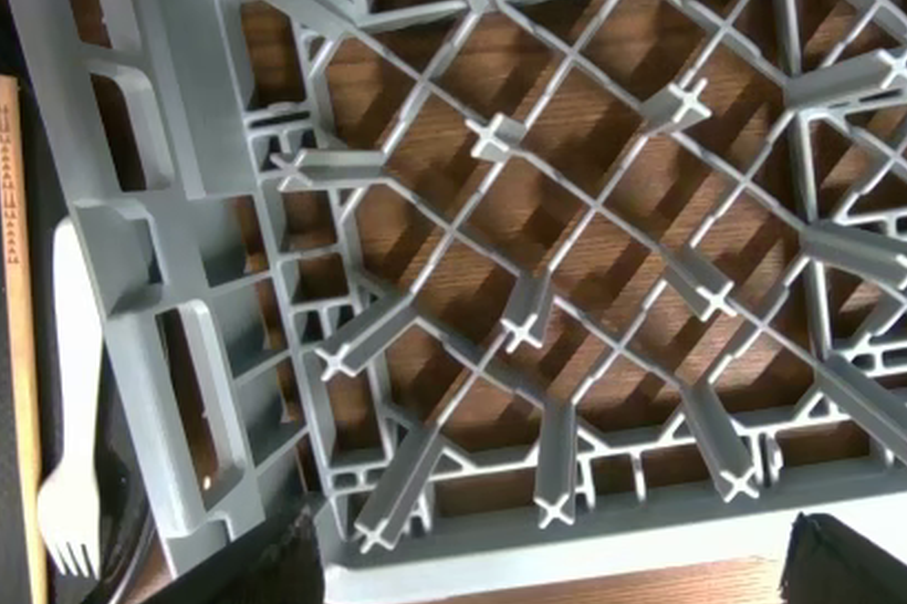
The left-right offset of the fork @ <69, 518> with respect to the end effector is 209mm left.
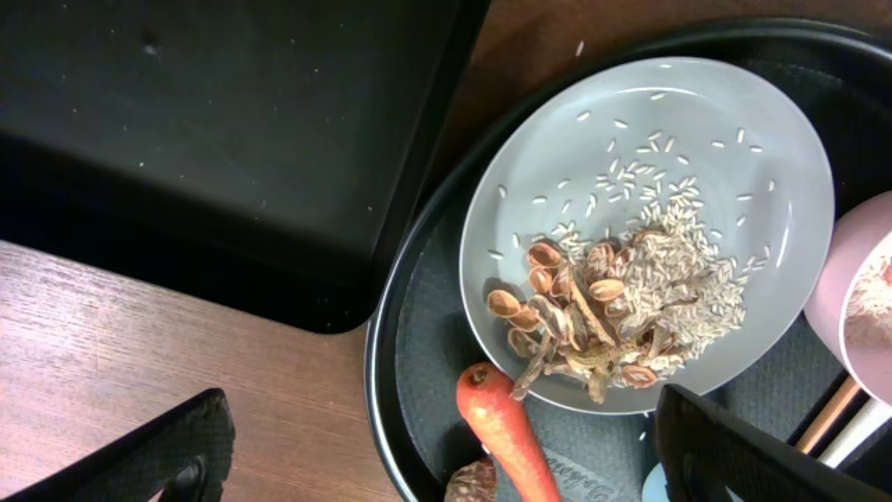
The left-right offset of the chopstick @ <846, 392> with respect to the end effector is 247mm right.
